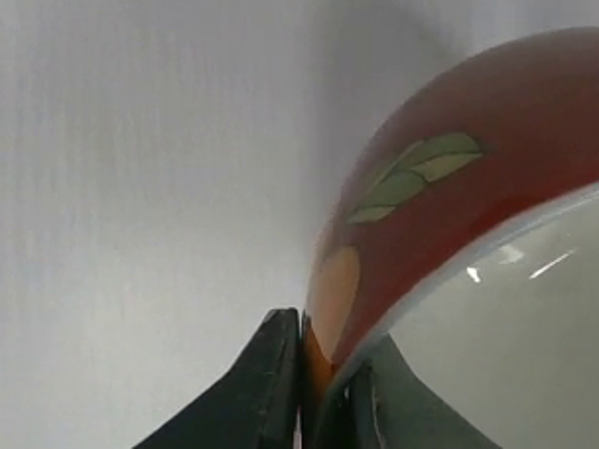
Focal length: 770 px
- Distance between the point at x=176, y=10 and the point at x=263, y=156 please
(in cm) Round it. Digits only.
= 4
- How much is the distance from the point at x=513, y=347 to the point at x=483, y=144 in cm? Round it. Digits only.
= 7
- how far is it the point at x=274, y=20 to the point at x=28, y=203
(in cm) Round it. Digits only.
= 8
